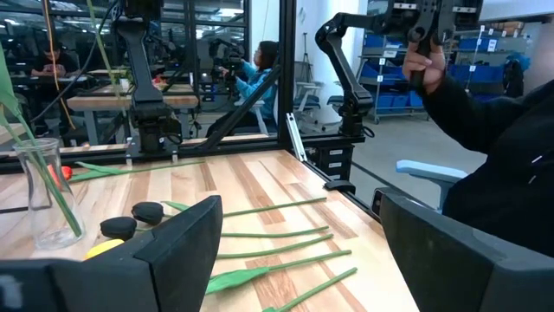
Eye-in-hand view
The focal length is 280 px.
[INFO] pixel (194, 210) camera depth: 8.9 cm
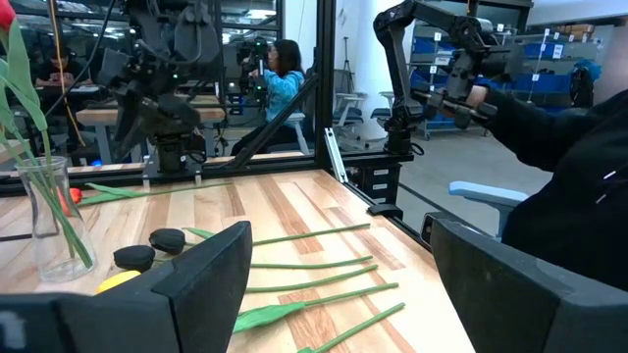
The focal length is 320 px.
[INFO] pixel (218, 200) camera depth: 66.9 cm
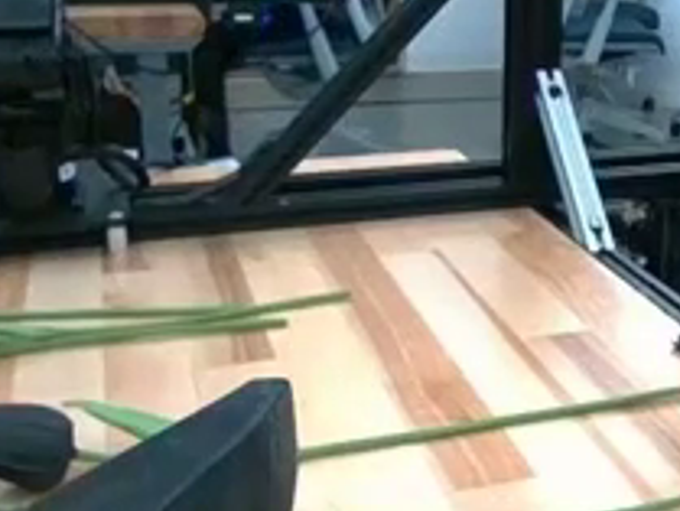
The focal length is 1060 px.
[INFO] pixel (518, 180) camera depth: 86.4 cm
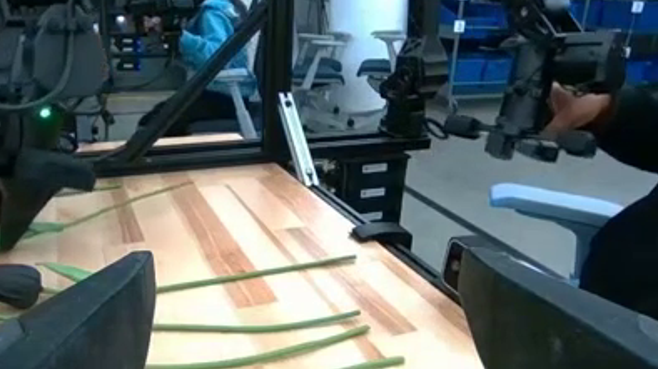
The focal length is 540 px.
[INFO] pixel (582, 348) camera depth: 7.6 cm
